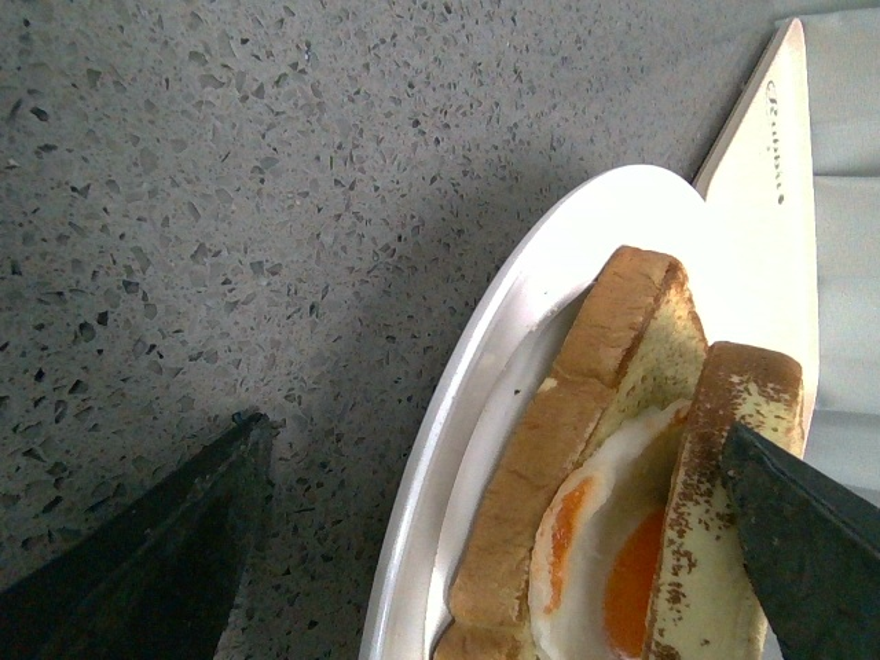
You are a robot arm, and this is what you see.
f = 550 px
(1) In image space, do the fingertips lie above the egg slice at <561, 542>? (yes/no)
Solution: yes
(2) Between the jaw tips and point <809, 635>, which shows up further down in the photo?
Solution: point <809, 635>
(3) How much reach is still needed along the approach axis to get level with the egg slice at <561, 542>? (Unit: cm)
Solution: about 0.6 cm
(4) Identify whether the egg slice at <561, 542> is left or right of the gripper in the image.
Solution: right
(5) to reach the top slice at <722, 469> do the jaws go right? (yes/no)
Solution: yes
